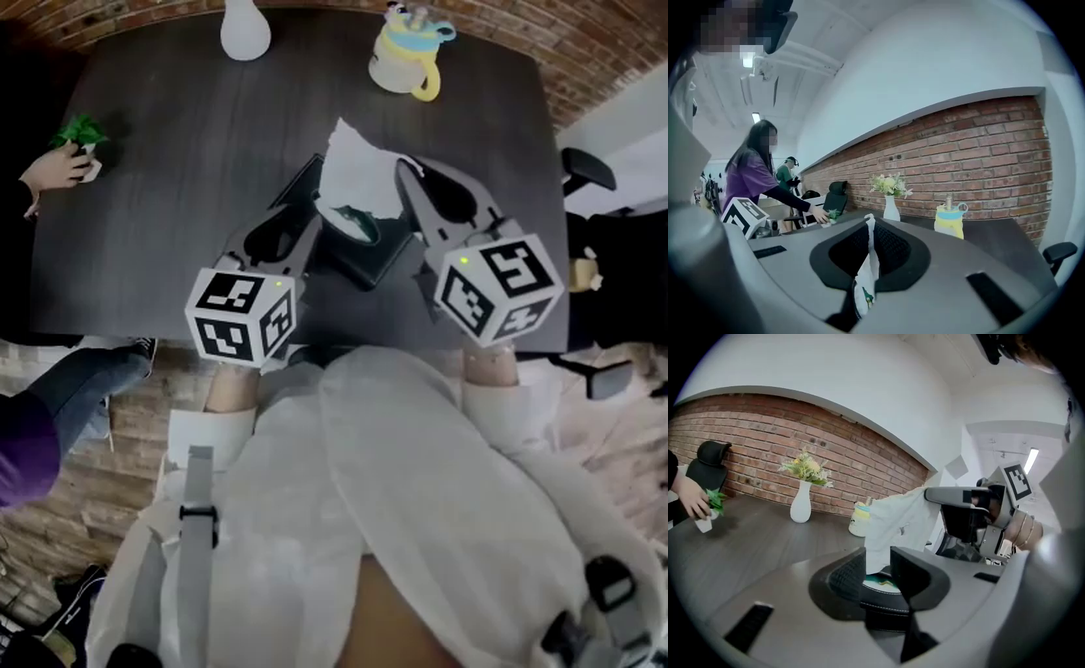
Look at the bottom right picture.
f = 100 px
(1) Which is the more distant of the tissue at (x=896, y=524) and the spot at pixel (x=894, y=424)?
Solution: spot at pixel (x=894, y=424)
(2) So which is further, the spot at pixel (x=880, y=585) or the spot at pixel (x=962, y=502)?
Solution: spot at pixel (x=880, y=585)
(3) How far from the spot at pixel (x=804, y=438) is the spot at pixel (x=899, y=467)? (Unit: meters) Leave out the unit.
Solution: 0.778
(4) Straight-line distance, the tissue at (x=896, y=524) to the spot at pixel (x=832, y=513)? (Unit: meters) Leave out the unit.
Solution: 0.632
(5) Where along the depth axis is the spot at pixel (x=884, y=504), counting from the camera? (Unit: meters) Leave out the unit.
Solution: 0.154
